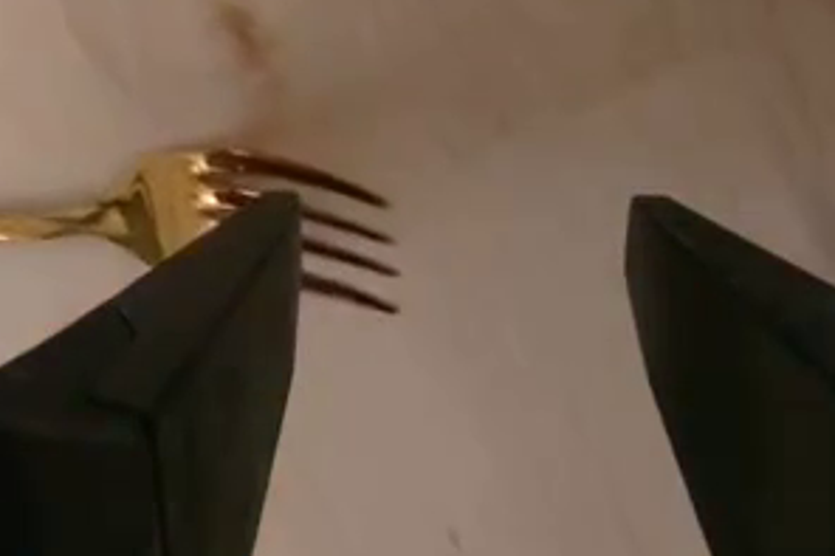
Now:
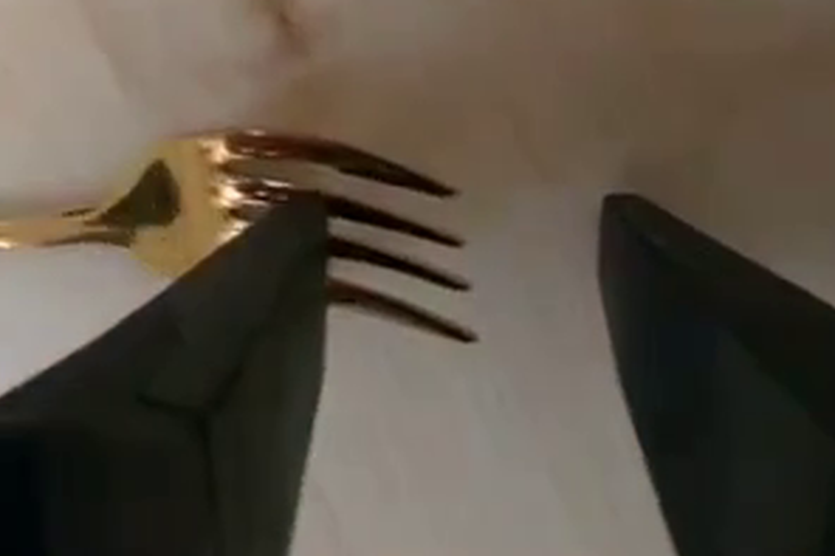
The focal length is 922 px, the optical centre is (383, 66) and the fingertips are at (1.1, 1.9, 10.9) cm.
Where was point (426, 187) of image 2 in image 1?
[367, 198]
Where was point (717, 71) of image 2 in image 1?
[577, 84]
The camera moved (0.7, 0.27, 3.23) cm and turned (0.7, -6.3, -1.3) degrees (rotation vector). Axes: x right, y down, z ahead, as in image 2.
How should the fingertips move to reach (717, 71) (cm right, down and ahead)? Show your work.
In image 1: (577, 84)
Lens distortion: small
Corrected for the turn = (577, 84) rotated by (-0.7, 6.3, 1.3) degrees = (685, 102)
Parallax in x = 685 - 717 = -32 px
Pixels from centre = 685 - 383 = 302 px
Depth = (focal length * move right - pixels from centre * move ahead) / parallax = (922 * 0.7 - 302 * 3.23) / (-32) = (645.4 - 975.46) / (-32) = -330.06 / (-32) = 10.3 cm
Right of the camera = (x - centre x) * depth / focal length = (717 - 383) * 10.3 / 922 = 3.7 cm
Down from the camera = (y - centre y) * depth / focal length = (71 - 66) * 10.3 / 922 = 0.1 cm
From the fingertips = (right, down, depth) - fingertips = (3.7, 0.1, 10.3) - (1.1, 1.9, 10.9) = (2.6, -1.8, -0.6) cm
Would closing now pinch that exact spot? no
